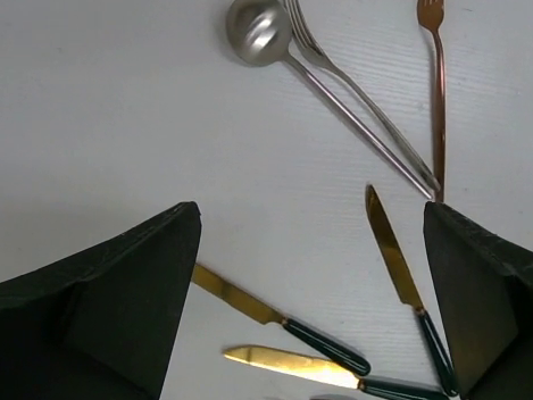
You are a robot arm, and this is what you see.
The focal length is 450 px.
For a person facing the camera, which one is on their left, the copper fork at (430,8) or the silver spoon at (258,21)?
The copper fork
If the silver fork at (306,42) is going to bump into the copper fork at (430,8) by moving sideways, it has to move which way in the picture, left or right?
Right
